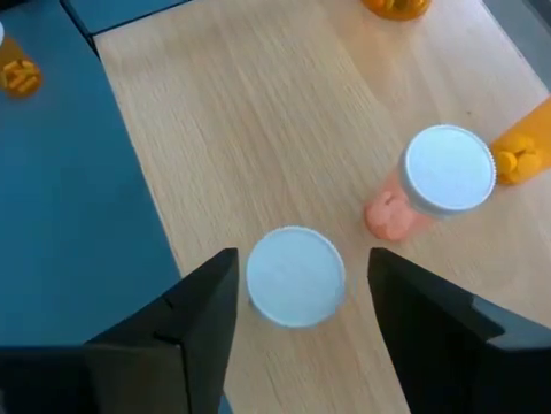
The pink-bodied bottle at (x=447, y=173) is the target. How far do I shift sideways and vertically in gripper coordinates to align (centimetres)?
Move 3.7 centimetres to the right and 2.7 centimetres up.
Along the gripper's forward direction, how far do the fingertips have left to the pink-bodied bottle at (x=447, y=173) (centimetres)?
About 0.6 centimetres.
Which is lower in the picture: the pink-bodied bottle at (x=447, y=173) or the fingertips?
In the picture, the fingertips appear lower than the pink-bodied bottle at (x=447, y=173).
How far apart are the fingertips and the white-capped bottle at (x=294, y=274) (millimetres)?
That's about 13 millimetres.
